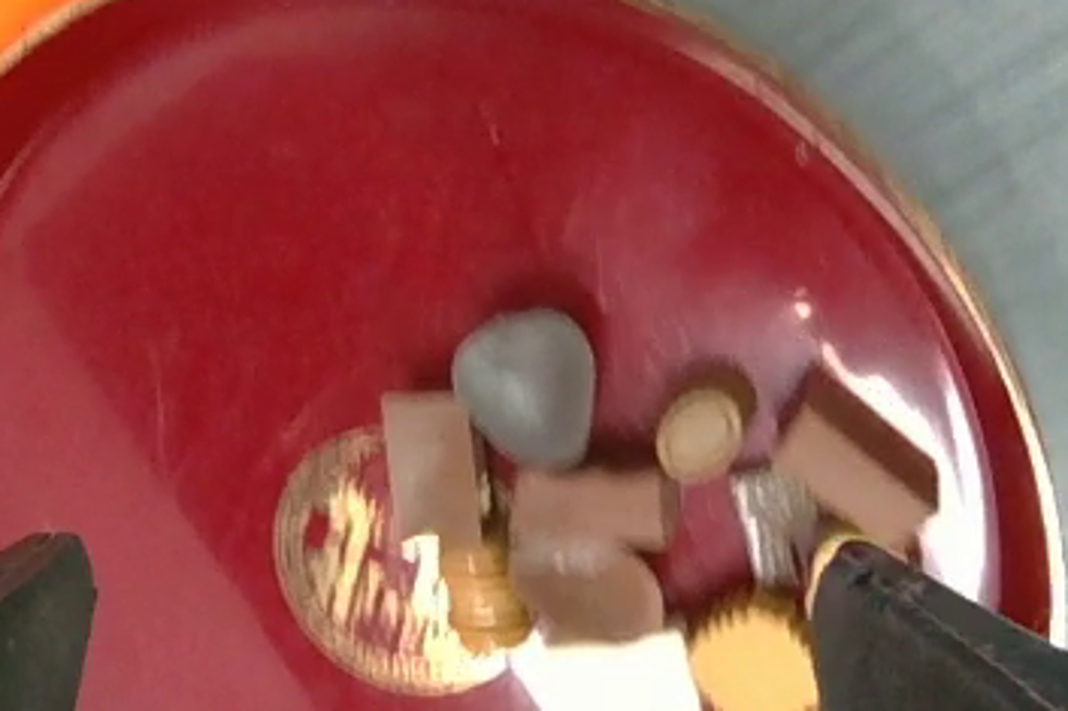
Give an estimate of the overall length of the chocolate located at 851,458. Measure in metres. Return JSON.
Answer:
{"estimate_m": 0.034}
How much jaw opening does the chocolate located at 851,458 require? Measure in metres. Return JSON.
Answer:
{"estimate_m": 0.021}
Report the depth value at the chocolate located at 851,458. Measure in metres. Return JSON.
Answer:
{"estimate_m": 0.268}
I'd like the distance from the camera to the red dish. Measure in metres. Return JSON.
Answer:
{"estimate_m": 0.300}
